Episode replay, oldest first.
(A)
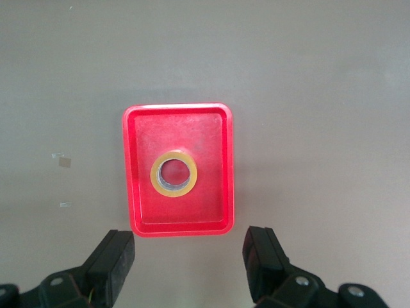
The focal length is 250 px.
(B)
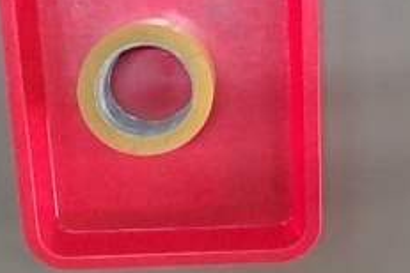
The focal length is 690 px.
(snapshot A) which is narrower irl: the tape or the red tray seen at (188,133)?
the tape

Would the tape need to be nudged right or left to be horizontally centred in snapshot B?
right

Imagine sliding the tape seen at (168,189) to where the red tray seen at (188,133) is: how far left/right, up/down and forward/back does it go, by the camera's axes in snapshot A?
0.047 m right; 0.139 m up; 0.024 m forward

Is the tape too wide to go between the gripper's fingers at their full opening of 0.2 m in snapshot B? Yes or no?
no

